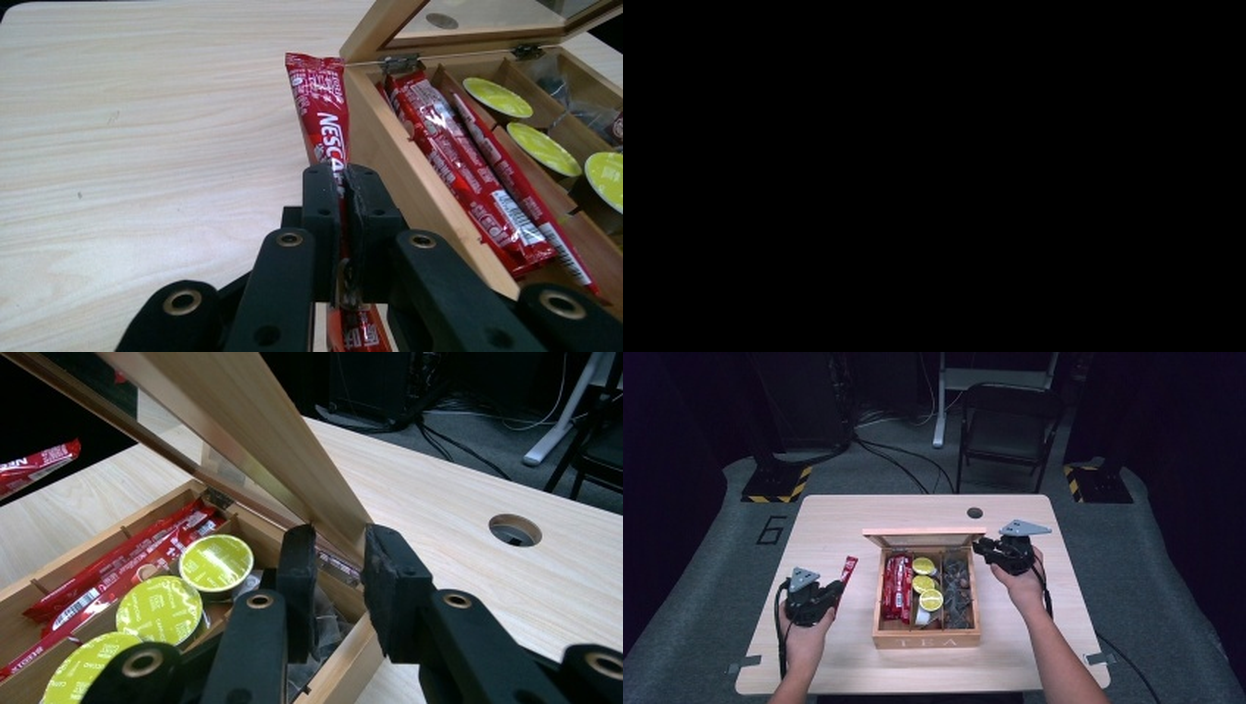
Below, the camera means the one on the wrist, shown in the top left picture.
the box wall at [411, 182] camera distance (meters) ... 0.183
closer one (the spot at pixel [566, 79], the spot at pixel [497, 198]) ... spot at pixel [497, 198]
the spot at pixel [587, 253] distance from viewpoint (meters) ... 0.169
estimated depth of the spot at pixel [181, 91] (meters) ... 0.305
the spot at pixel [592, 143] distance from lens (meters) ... 0.221
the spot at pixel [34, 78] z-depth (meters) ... 0.291
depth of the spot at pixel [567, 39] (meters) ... 0.288
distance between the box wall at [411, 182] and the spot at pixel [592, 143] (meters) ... 0.147
